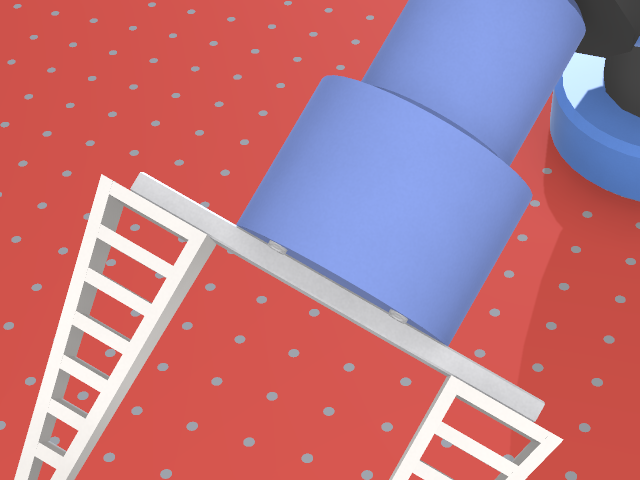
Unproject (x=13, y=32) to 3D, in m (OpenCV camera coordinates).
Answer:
(-0.188, -0.127, 0.796)

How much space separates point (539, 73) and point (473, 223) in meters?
0.044

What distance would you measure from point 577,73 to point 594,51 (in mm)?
334

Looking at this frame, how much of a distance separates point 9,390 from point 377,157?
12.95 inches

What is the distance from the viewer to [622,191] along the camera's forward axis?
2.167 feet

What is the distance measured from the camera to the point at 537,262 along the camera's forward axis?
63.6 cm

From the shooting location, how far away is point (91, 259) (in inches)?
13.15

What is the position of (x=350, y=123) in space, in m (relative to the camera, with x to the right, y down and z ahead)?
(0.007, -0.028, 0.316)

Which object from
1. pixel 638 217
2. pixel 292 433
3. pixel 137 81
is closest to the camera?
pixel 292 433

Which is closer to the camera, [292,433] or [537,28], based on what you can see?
[537,28]

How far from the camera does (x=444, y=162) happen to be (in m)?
0.311

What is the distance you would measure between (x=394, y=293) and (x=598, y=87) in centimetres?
40.1

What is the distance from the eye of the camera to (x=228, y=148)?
2.321 ft

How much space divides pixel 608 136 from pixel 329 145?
0.363 metres

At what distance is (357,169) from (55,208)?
394mm

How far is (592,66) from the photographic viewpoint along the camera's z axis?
0.692 m

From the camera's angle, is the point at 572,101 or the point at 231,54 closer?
the point at 572,101

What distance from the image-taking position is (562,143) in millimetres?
681

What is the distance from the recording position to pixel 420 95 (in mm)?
322

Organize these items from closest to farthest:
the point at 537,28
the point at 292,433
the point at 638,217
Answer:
the point at 537,28 < the point at 292,433 < the point at 638,217

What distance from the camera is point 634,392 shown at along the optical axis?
1.885 ft

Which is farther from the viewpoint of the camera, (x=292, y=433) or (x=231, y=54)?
(x=231, y=54)

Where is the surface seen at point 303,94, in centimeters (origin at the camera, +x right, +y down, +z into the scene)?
(-0.9, -8.3, 74.0)
